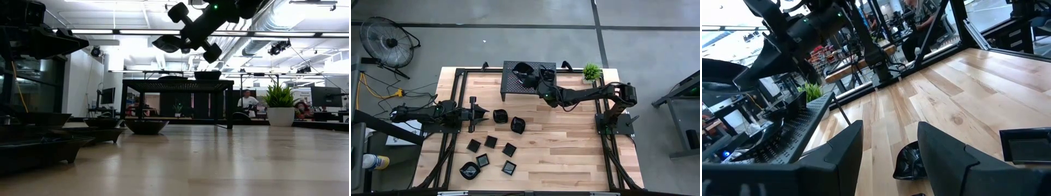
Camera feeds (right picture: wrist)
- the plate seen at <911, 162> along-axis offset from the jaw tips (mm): 149
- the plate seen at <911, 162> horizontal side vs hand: right
